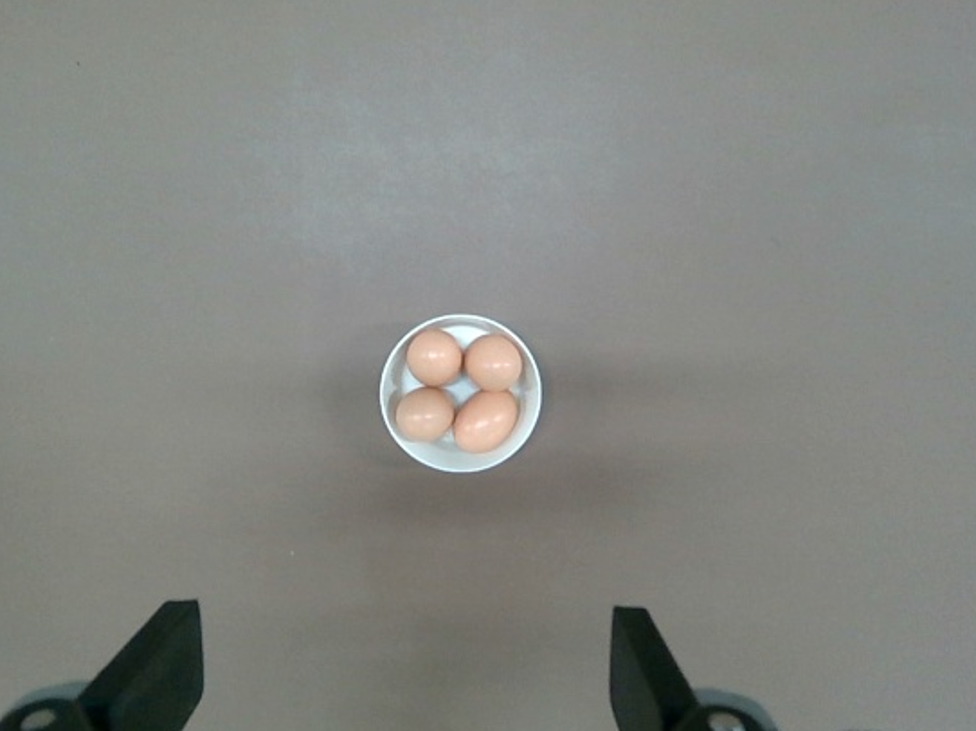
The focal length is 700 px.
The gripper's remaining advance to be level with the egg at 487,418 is 33.9 cm.
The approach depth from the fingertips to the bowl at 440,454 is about 35.9 cm.
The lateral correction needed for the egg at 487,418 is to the right.
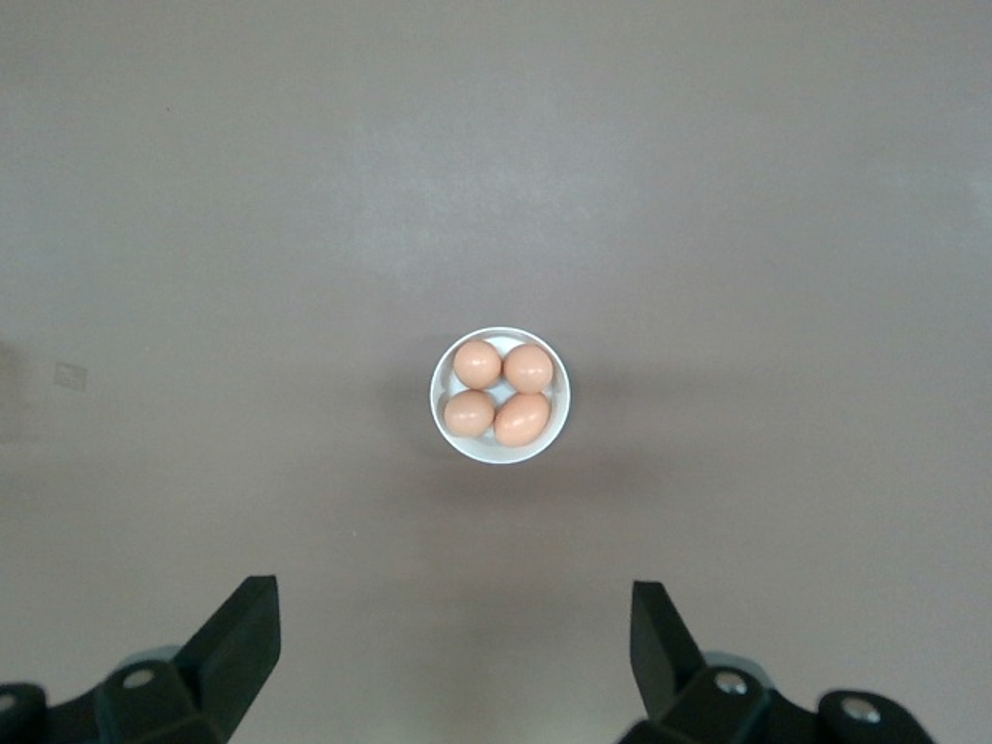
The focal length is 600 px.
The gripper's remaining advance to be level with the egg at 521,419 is 32.8 cm.
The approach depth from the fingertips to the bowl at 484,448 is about 35.6 cm.
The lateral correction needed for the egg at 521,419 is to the right.
